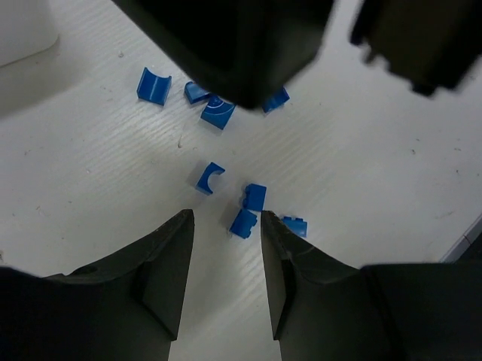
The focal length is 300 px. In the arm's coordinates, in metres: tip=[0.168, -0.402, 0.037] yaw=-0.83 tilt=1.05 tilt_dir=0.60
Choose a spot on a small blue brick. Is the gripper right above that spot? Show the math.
Small blue brick: pixel (297, 225)
Spot straight below the gripper: (221, 218)
Offset right in the picture ~ 0.046 m
Offset up in the picture ~ -0.004 m
Picture right, in the arm's axes = (cos(yaw), sin(yaw)) = (cos(-0.83), sin(-0.83)) = (0.675, -0.738)
Picture up, in the arm's axes = (-sin(yaw), cos(yaw)) = (0.738, 0.675)
Move = offset right * picture right + offset up * picture up = 0.046 * (0.675, -0.738) + (-0.004) * (0.738, 0.675) = (0.028, -0.037) m
Target = tip + move = (0.168, -0.402) + (0.028, -0.037) = (0.196, -0.439) m
Distance to move = sqrt(0.028**2 + (-0.037)**2) = 0.046 m
Lined up (within 0.02 m)? 0.046 >= 0.02, so no
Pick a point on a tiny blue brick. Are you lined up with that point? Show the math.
Tiny blue brick: pixel (245, 221)
Spot straight below the gripper: (221, 218)
Offset right in the picture ~ 0.013 m
Offset up in the picture ~ -0.002 m
Picture right, in the arm's axes = (cos(yaw), sin(yaw)) = (cos(-0.83), sin(-0.83)) = (0.675, -0.738)
Picture up, in the arm's axes = (-sin(yaw), cos(yaw)) = (0.738, 0.675)
Move = offset right * picture right + offset up * picture up = 0.013 * (0.675, -0.738) + (-0.002) * (0.738, 0.675) = (0.007, -0.011) m
Target = tip + move = (0.168, -0.402) + (0.007, -0.011) = (0.175, -0.413) m
Distance to move = sqrt(0.007**2 + (-0.011)**2) = 0.013 m
Lined up (within 0.02 m)? 0.013 < 0.02, so yes
